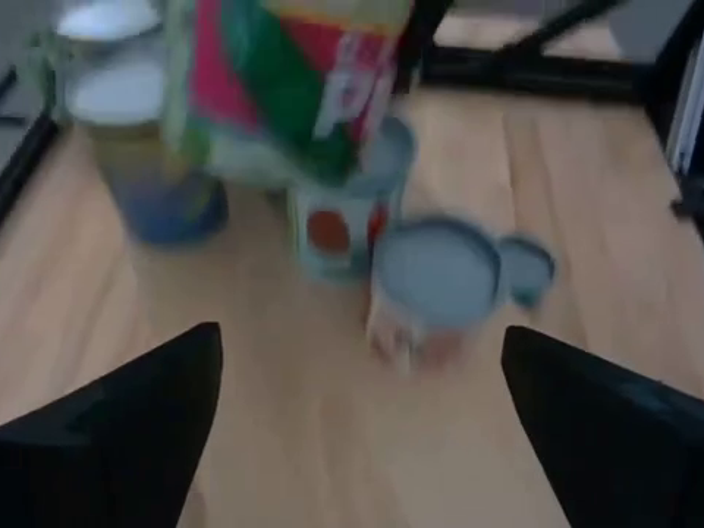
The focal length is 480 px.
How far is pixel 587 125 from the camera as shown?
61.8 centimetres

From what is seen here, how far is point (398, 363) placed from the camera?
25.6cm

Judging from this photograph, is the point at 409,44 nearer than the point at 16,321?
Yes

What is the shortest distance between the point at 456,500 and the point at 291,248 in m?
0.164

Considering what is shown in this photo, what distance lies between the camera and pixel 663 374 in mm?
428

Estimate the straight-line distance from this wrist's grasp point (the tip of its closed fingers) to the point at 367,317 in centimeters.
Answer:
16.1

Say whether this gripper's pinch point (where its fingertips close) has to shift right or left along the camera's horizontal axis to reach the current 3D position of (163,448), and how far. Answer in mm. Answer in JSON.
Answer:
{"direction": "left", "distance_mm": 35}

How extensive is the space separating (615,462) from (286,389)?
0.187 m

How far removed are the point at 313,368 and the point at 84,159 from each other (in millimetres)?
432

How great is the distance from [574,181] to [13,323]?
59.6 centimetres

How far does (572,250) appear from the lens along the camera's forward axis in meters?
0.500

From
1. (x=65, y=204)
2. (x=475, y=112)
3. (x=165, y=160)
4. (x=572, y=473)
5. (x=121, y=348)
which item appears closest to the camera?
(x=572, y=473)

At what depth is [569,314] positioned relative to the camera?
45.5 centimetres

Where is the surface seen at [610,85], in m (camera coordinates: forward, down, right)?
(0.646, -0.237, 0.344)

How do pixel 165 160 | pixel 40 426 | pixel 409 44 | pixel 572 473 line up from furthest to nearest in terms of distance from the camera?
pixel 165 160
pixel 409 44
pixel 572 473
pixel 40 426

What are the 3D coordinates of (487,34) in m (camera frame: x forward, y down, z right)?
(0.715, -0.341, 0.201)

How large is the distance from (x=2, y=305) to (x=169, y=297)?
0.262 m

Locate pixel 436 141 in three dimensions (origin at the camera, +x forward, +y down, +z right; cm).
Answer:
(57.8, -14.7, 10.1)

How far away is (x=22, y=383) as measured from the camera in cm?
37.7

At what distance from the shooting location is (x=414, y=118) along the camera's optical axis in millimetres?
601

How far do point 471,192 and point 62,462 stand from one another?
0.521 metres

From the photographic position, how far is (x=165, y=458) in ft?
0.245

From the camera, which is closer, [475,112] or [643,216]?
[643,216]

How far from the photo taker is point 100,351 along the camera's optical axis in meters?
0.398

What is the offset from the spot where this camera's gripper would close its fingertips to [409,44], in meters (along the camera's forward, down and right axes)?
(0.008, -0.074, 0.009)

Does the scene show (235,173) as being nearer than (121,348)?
Yes

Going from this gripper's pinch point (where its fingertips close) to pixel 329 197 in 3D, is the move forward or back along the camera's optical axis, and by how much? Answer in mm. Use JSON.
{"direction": "forward", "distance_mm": 113}
